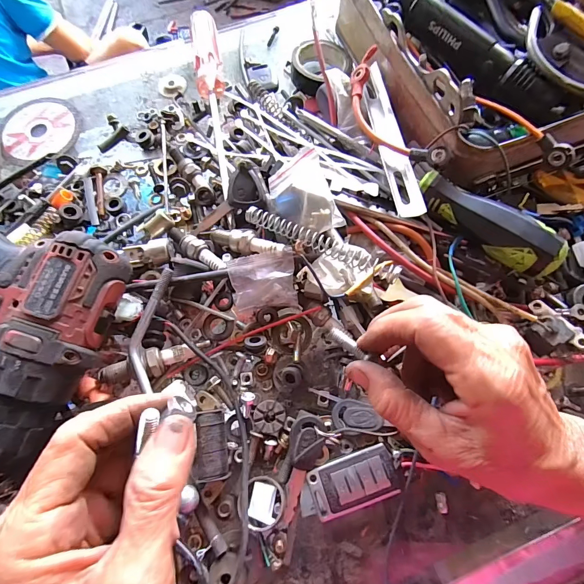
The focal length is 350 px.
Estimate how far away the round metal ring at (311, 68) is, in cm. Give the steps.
Opposite edges: (290, 67), (351, 67)
Physical size across the line of sight ~ 5.8 cm
Size in the image = 351 - 290 = 61 px
Distance from the camera = focal length * physical size / size in the image = 350 * 5.8 / 61 = 33.3 cm
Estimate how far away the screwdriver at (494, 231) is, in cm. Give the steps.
Opposite edges: (419, 183), (561, 266)
Physical size across the line of sight ~ 11.8 cm
Size in the image = sqrt((561 - 419)**2 + (266 - 183)**2) = 164 px
Distance from the camera = focal length * physical size / size in the image = 350 * 11.8 / 164 = 25.2 cm
